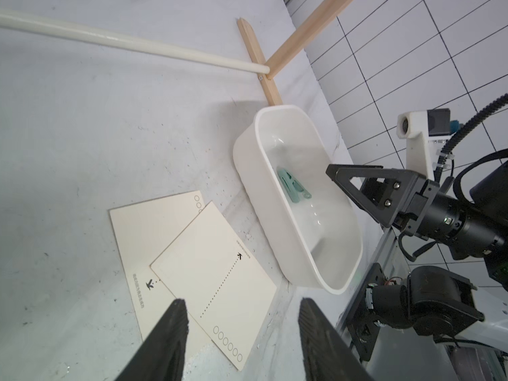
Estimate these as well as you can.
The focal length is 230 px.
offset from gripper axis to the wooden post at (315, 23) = 12 cm to the right; 13 cm up
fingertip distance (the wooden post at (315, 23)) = 39 cm
